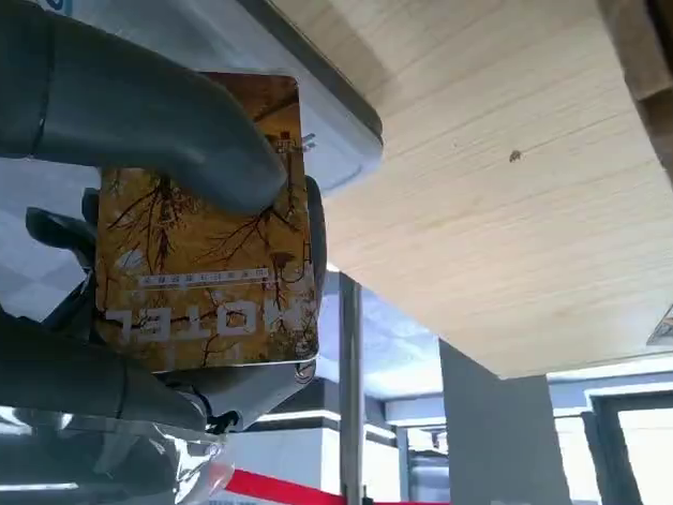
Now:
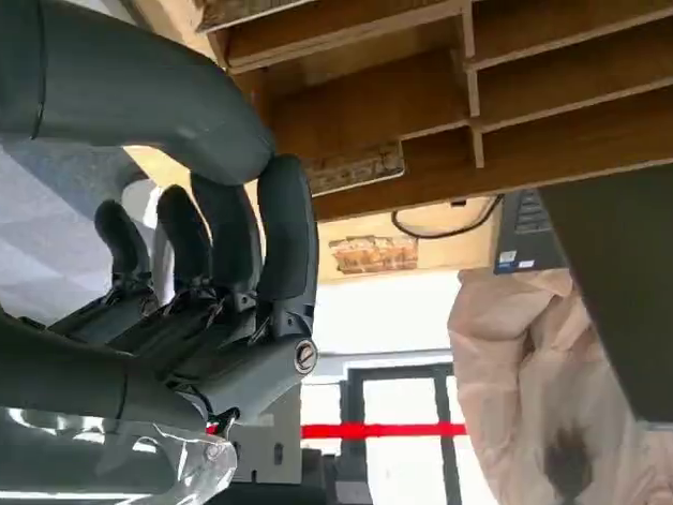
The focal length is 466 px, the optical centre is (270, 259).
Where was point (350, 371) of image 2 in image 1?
[594, 400]
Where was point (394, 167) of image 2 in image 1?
out of view
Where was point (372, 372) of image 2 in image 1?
[630, 401]
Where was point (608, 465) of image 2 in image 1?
out of view
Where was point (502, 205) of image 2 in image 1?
out of view
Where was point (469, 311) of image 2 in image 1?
out of view
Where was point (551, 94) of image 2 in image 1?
out of view
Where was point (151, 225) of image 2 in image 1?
[334, 268]
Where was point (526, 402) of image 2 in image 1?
out of view
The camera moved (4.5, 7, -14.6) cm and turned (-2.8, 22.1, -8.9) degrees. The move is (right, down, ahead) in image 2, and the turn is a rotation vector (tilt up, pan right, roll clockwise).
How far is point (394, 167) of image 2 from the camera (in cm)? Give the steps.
In image 1: out of view, so can't triangulate
Depth ≈ 19.1 cm
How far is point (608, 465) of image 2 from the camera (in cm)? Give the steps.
In image 1: out of view, so can't triangulate
Depth ≈ 66.6 cm
